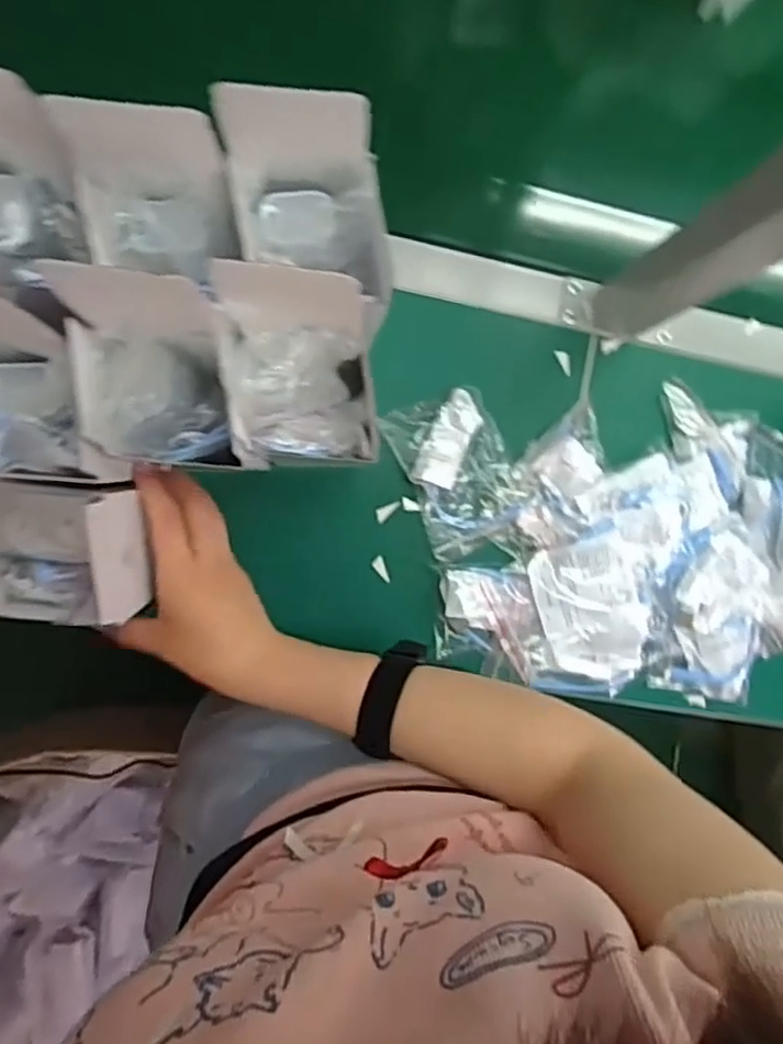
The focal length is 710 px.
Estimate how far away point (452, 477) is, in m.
0.558
